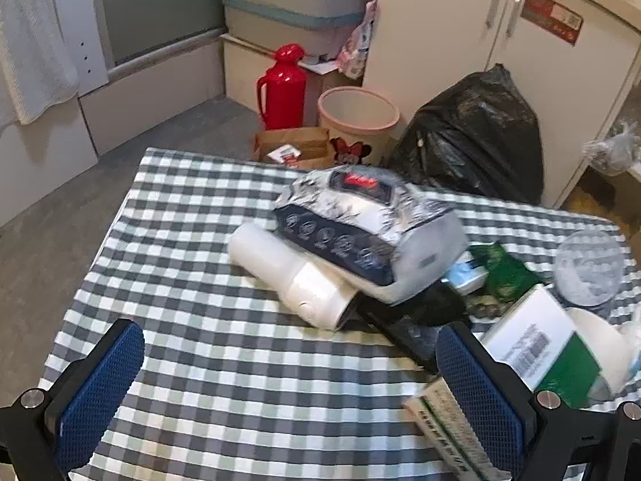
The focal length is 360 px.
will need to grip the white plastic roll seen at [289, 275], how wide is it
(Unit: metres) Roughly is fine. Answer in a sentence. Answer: The real-world width of the white plastic roll seen at [289, 275] is close to 0.03 m.
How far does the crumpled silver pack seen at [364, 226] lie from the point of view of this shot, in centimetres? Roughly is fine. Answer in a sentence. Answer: The crumpled silver pack seen at [364, 226] has a depth from the camera of 21 cm.
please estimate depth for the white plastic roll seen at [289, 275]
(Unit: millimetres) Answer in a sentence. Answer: In this image, the depth of the white plastic roll seen at [289, 275] is roughly 229 mm.
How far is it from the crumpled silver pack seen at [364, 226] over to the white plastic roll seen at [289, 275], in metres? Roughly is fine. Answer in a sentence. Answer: The white plastic roll seen at [289, 275] lies at a distance from the crumpled silver pack seen at [364, 226] of about 0.06 m.
